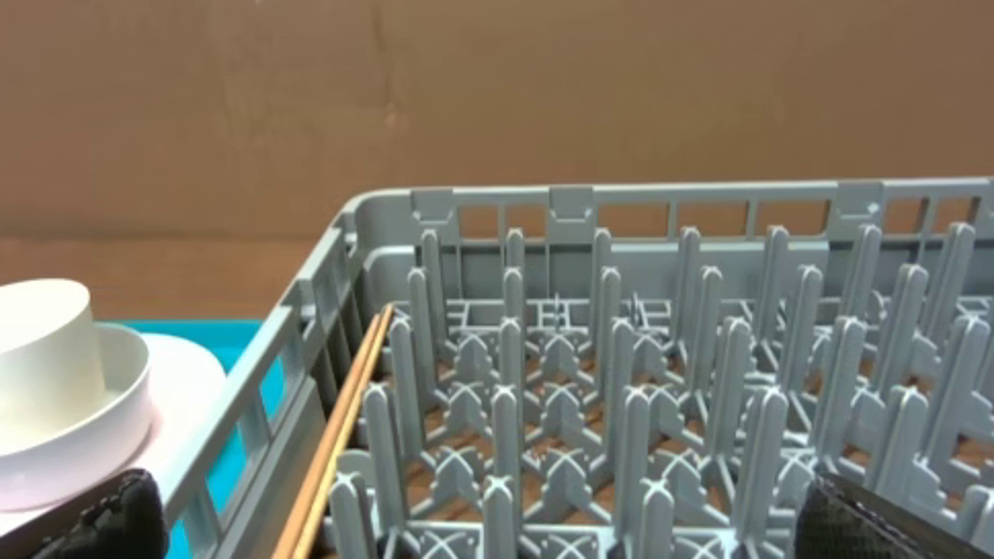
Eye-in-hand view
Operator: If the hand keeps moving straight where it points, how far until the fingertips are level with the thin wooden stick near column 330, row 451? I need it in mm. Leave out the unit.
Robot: 191
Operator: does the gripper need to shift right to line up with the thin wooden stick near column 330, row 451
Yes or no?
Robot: No
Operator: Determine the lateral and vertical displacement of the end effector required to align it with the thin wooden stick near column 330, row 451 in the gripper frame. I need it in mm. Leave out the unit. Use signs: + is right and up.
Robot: (-75, -153)
